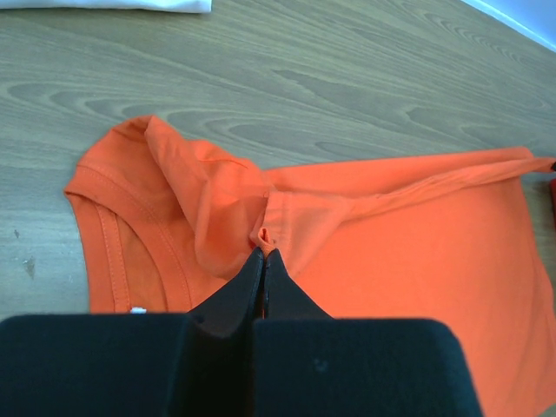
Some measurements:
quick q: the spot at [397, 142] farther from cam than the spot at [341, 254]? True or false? true
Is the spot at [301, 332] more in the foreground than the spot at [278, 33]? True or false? true
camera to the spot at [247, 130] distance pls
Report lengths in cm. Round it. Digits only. 33
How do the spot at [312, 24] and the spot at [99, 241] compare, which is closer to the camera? spot at [99, 241]
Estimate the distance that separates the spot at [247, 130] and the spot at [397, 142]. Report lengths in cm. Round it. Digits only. 20
